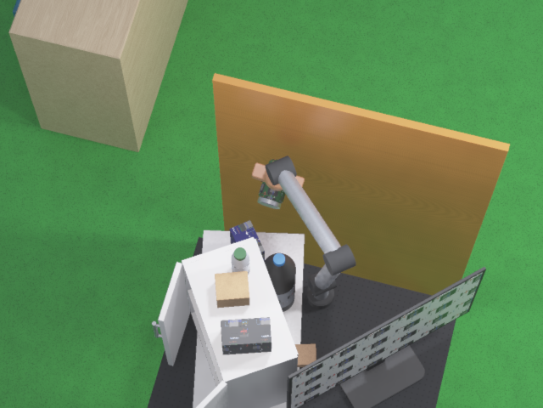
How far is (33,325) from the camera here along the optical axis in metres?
4.91

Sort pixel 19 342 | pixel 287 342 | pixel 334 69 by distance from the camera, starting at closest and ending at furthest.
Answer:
1. pixel 287 342
2. pixel 19 342
3. pixel 334 69

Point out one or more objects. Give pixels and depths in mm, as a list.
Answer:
- box (305,354): 4053 mm
- monitor (383,352): 3907 mm

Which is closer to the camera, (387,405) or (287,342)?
(287,342)

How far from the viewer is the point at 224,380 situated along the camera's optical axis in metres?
3.64

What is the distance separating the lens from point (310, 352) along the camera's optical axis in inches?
159.63

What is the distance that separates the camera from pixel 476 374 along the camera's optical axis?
4.85 meters

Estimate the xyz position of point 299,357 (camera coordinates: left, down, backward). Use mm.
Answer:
(-74, 408, -4049)

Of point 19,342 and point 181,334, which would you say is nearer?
point 181,334

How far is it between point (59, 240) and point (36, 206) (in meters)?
0.15

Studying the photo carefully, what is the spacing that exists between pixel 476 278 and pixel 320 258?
114.9 cm

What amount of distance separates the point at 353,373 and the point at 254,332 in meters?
0.45

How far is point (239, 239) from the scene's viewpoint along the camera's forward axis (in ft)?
13.22

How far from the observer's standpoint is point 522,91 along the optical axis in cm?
522.1

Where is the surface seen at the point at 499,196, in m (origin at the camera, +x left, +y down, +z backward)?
(-0.762, -0.024, -5.077)

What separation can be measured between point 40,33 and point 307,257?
1.11 m

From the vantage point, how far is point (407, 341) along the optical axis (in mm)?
3949

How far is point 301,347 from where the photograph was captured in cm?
406.0
